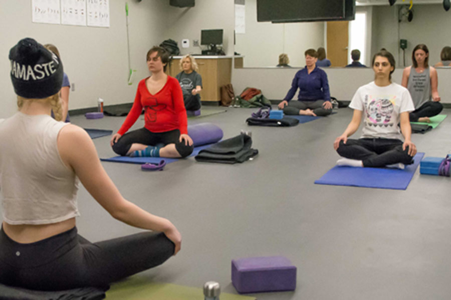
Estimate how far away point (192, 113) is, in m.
7.828
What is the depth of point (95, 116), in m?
7.844
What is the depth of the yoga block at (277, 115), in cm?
686.3
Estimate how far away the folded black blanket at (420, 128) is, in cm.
588.7
